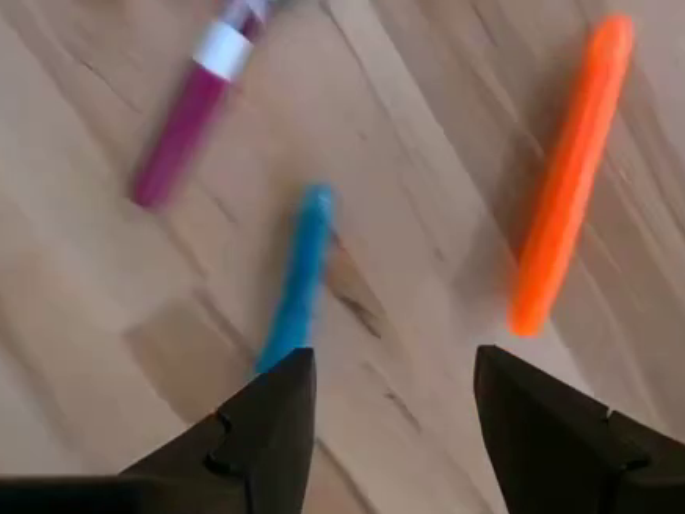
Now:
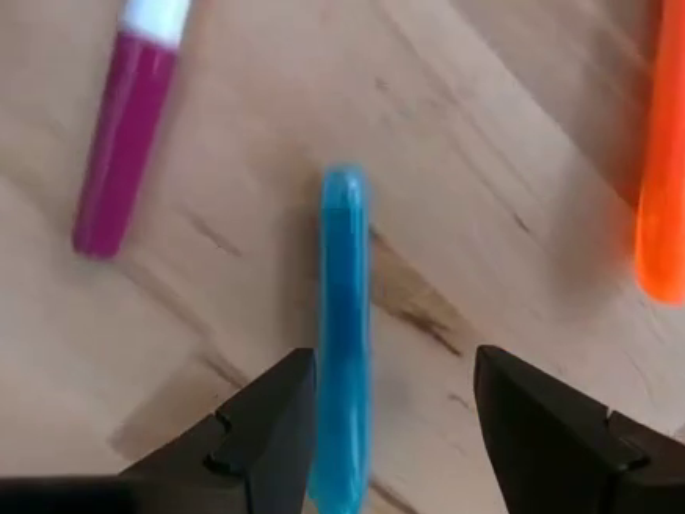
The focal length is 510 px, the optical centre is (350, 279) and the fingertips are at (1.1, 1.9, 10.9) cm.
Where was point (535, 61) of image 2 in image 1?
[471, 145]
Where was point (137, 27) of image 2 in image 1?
[203, 65]
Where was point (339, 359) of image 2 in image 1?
[289, 313]
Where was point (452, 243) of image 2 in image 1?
[387, 256]
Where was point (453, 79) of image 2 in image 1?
[411, 142]
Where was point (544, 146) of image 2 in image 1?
[467, 204]
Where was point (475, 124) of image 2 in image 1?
[421, 178]
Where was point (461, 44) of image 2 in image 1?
[422, 121]
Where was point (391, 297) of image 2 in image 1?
[336, 283]
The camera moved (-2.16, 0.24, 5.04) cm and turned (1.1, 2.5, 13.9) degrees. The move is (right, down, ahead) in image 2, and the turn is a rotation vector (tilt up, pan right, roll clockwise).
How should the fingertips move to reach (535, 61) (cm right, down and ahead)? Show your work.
In image 1: (471, 145)
Lens distortion: small
Without the rotation = (471, 145) rotated by (-1.1, -2.5, -13.9) degrees = (413, 134)
Shift in x = 413 − 535 = -122 px
Pixels from centre = 413 − 350 = 63 px
Depth = (focal length × move right − pixels from centre × move ahead) ÷ shift = (510 × (-2.16) − 63 × 5.04) ÷ (-122) = (-1101.6 − 317.52) ÷ (-122) = -1419.12 ÷ (-122) = 11.6 cm
Right of the camera = (x − centre x) × depth ÷ focal length = (535 − 350) × 11.6 ÷ 510 = 4.2 cm
Down from the camera = (y − centre y) × depth ÷ focal length = (61 − 279) × 11.6 ÷ 510 = -5.0 cm
From the fingertips = (right, down, depth) − fingertips = (4.2, -5.0, 11.6) − (1.1, 1.9, 10.9) = (3.1, -6.9, 0.7) cm
Is that point where the fingertips would close? no
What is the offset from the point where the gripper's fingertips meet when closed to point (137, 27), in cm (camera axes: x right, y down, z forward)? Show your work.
In image 1: (203, 65)
Lens distortion: small
Without the rotation = (203, 65) rotated by (-1.1, -2.5, -13.9) degrees = (133, 118)
Shift in y = 118 − 27 = 91 px
Pixels from centre = 118 − 279 = -161 px
Depth = (focal length × move down − pixels from centre × move ahead) ÷ shift = (510 × 0.24 − (-161) × 5.04) ÷ 91 = (122.4 − (-811.44)) ÷ 91 = 933.84 ÷ 91 = 10.3 cm
Right of the camera = (x − centre x) × depth ÷ focal length = (137 − 350) × 10.3 ÷ 510 = -4.3 cm
Down from the camera = (y − centre y) × depth ÷ focal length = (27 − 279) × 10.3 ÷ 510 = -5.1 cm
From the fingertips = (right, down, depth) − fingertips = (-4.3, -5.1, 10.3) − (1.1, 1.9, 10.9) = (-5.4, -7.0, -0.6) cm
Is that point where the fingertips would close? no
